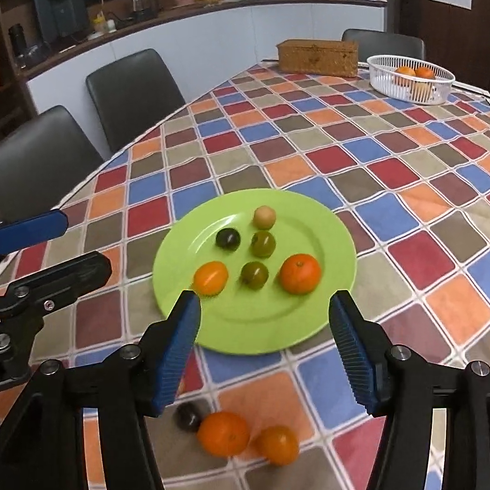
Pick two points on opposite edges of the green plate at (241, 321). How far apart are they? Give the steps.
True span: about 21.6 cm
Opposite edges: (155, 296), (354, 246)
Span in pixels = sqrt((354 - 155)^2 + (296 - 246)^2) = 205 px
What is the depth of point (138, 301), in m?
0.295
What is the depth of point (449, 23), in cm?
142.9
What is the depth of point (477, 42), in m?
1.410
